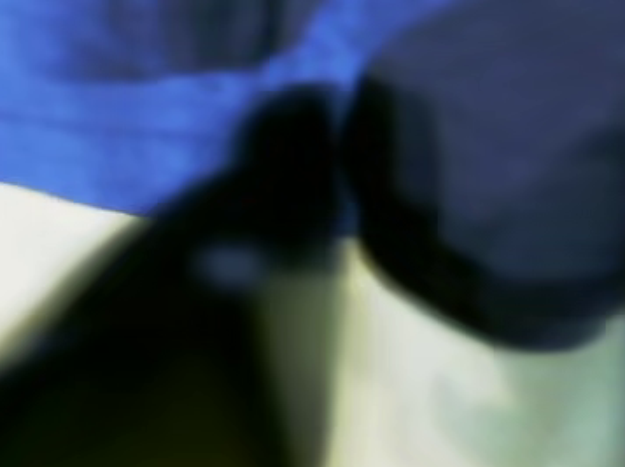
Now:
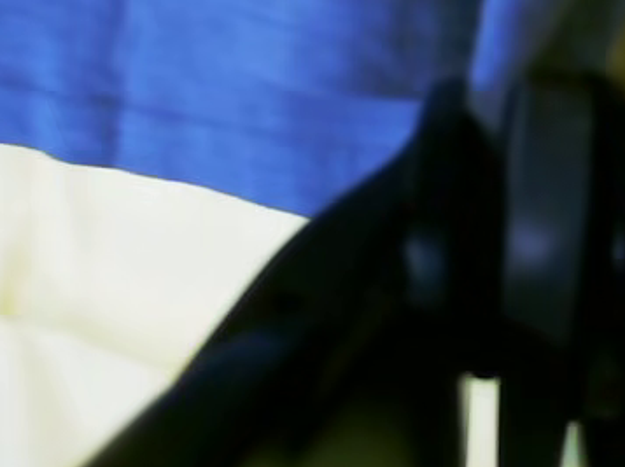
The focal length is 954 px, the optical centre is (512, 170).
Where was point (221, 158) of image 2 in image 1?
[22, 153]
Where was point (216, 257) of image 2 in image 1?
[31, 258]
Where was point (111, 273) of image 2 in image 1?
out of view
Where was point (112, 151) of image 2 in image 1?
out of view
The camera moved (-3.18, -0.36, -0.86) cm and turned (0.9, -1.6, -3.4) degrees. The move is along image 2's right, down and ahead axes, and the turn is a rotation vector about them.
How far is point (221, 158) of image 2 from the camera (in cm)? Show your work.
In image 1: (22, 153)
Lens distortion: small
With the camera's turn undone = (22, 153) rotated by (-0.9, 1.6, 3.4) degrees = (57, 140)
Shift in x = 57 - 221 = -164 px
Pixels from centre = 57 - 512 = -455 px
Depth = (focal length * move right - pixels from centre * move ahead) / shift = (954 * (-3.18) - (-455) * (-0.86)) / (-164) = (-3033.72 - 391.3) / (-164) = -3425.02 / (-164) = 20.9 cm
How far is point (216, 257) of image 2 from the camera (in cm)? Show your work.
In image 1: (31, 258)
Lens distortion: small
With the camera's turn undone = (31, 258) rotated by (-0.9, 1.6, 3.4) degrees = (59, 244)
Shift in x = 59 - 216 = -157 px
Pixels from centre = 59 - 512 = -453 px
Depth = (focal length * move right - pixels from centre * move ahead) / shift = (954 * (-3.18) - (-453) * (-0.86)) / (-157) = (-3033.72 - 389.58) / (-157) = -3423.3 / (-157) = 21.8 cm
